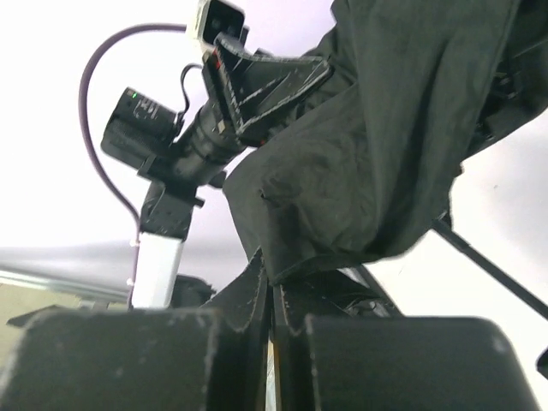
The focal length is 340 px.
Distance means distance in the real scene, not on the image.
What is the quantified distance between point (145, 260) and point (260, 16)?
0.539m

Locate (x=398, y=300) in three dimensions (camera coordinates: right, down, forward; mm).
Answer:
(239, 180, 634)

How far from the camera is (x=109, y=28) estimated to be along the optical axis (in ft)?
2.062

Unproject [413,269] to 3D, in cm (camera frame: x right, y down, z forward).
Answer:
(26.3, 11.9, 62.1)

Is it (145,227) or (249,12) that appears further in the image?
(249,12)

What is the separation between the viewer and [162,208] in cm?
35.6

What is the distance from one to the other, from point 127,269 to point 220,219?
0.916 feet

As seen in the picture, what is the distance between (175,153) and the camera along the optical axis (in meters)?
0.334

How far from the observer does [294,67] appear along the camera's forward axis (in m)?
0.242

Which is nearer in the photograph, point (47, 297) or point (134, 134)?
point (134, 134)

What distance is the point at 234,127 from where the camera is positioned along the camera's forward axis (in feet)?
0.881

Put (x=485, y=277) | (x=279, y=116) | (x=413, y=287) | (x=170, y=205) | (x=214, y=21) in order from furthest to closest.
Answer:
(x=413, y=287) → (x=485, y=277) → (x=170, y=205) → (x=214, y=21) → (x=279, y=116)

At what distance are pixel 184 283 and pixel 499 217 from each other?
50.0 cm

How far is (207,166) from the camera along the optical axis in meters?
0.337

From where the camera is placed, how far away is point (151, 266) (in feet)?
1.393

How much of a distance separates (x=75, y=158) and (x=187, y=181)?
497 millimetres

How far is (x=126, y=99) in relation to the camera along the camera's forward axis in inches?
11.56
